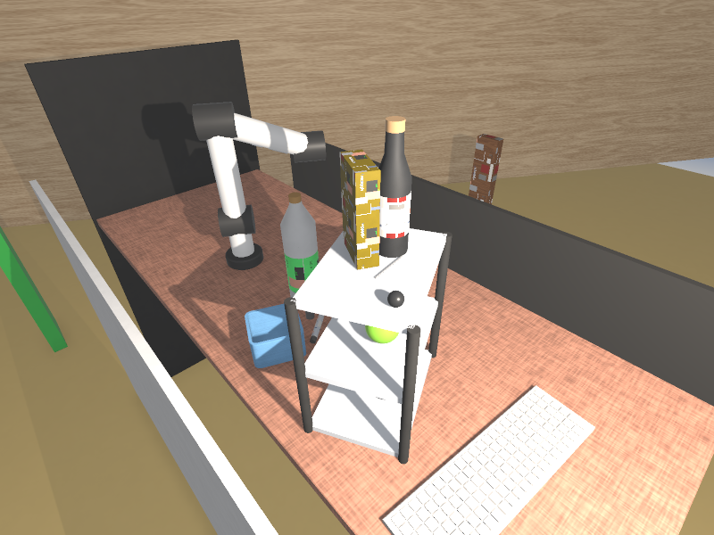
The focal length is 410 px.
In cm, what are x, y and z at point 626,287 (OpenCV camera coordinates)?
(70.7, 5.3, 109.0)

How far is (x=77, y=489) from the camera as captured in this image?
5.460 feet

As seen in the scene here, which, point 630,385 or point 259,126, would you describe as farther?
point 259,126

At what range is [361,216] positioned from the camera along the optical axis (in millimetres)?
645

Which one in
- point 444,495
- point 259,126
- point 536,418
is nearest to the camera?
point 444,495

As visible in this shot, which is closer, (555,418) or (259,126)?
(555,418)

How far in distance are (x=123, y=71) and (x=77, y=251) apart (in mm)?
764

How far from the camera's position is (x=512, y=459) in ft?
2.470

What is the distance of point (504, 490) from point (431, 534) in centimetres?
15.0

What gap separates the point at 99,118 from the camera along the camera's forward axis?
144.5cm

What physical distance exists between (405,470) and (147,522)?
1.326 meters

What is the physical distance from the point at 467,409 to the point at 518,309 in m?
0.370

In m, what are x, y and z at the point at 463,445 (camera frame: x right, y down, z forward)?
(0.204, 0.341, 0.796)

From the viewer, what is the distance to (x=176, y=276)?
1.262 meters

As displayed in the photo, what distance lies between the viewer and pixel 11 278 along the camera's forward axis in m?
1.993

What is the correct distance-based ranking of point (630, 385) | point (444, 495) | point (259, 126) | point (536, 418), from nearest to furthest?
point (444, 495), point (536, 418), point (630, 385), point (259, 126)

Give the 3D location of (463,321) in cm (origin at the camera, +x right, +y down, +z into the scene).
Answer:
(27.7, 14.0, 107.7)

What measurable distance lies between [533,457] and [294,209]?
71.9 centimetres

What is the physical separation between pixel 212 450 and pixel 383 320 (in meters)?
0.306

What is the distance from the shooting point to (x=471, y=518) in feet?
2.208

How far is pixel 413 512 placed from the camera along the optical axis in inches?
26.99

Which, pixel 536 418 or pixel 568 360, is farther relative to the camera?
pixel 568 360

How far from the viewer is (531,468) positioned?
74.2cm
